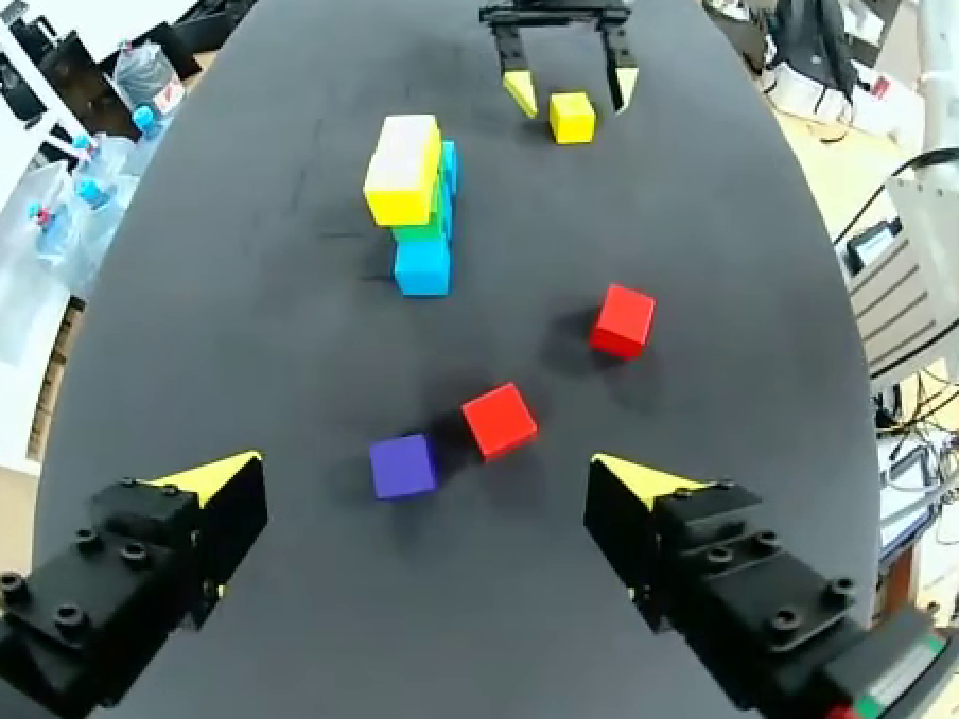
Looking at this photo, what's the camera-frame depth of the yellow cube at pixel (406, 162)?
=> 0.234 m
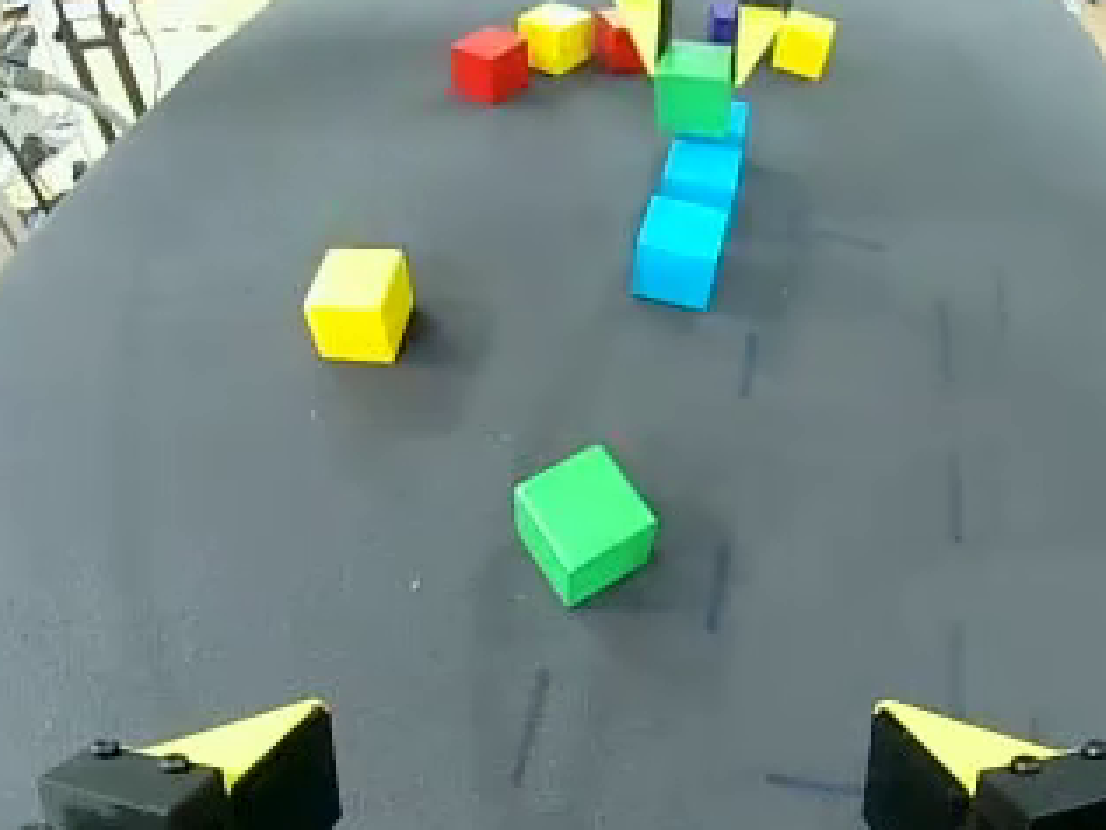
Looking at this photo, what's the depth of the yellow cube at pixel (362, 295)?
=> 0.241 m
